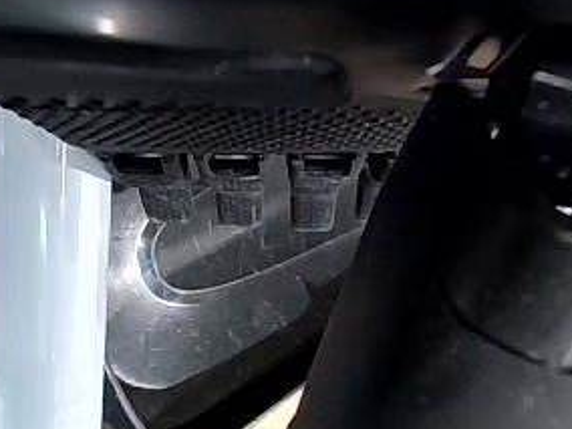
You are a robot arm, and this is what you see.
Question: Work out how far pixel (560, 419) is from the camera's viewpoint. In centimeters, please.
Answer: ~6.3 cm

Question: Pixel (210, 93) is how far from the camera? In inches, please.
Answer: ~2.8 in

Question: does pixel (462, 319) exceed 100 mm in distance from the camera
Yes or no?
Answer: no

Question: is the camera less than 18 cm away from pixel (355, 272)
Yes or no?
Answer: yes

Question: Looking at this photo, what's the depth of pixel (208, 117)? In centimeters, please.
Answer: ~8.7 cm

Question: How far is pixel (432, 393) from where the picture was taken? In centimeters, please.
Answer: ~6.7 cm

